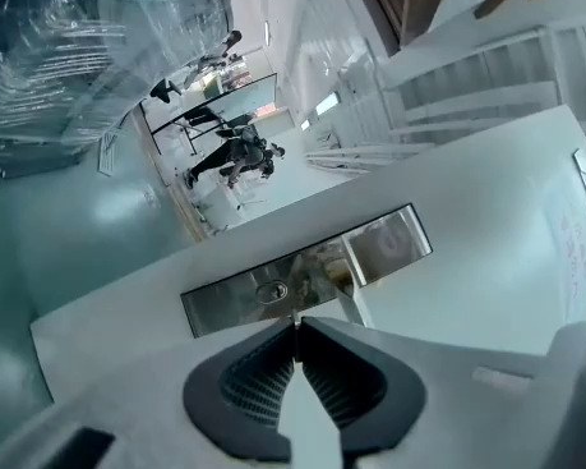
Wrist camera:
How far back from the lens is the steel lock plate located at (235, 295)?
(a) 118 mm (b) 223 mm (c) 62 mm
b

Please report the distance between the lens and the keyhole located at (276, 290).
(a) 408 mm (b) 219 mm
b

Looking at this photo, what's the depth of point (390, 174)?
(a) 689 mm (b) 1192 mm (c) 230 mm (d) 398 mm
c

